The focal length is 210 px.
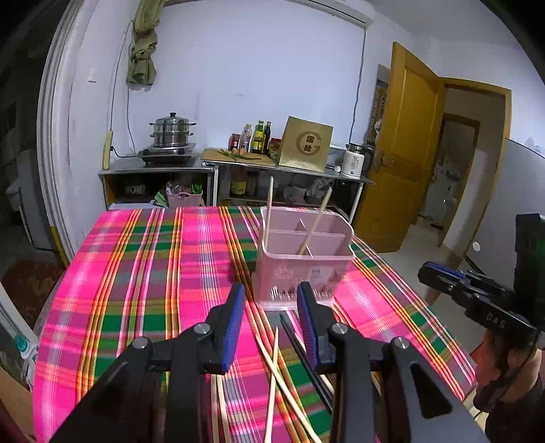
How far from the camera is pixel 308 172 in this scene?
1.226m

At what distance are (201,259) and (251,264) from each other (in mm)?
104

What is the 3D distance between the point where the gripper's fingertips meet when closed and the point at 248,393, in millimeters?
180

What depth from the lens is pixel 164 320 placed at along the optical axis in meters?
0.271

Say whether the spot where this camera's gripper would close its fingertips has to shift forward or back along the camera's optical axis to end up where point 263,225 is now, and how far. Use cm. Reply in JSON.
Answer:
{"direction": "forward", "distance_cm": 17.1}

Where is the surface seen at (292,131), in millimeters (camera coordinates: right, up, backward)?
(132, 605, -1122)

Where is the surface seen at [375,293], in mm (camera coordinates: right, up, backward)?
(226, -127, -395)

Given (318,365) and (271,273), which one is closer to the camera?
(318,365)

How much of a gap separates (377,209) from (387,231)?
35.4 centimetres

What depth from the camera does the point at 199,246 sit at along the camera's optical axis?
45.1cm

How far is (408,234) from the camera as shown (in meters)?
2.539

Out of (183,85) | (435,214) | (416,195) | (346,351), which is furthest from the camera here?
(435,214)

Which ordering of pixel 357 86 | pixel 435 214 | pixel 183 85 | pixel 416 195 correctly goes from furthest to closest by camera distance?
1. pixel 435 214
2. pixel 416 195
3. pixel 357 86
4. pixel 183 85

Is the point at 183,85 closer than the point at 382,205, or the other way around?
the point at 183,85

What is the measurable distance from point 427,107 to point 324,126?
1.148 meters

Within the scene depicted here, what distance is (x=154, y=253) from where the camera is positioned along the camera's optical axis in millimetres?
401

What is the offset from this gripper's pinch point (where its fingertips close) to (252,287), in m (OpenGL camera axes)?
(-0.031, -0.062, -0.244)

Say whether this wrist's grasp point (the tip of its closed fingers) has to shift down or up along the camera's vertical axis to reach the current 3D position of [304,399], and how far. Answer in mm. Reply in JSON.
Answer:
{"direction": "down", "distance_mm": 175}

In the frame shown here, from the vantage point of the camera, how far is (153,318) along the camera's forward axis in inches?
10.59

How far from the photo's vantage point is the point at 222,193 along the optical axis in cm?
152.6

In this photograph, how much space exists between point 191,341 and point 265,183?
5.116ft

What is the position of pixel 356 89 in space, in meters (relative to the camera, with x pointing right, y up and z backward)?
(0.755, 1.254, -1.389)

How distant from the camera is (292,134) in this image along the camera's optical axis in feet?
3.705

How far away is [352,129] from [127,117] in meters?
1.831

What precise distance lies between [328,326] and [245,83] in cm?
165.6

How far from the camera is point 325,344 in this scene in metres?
0.071
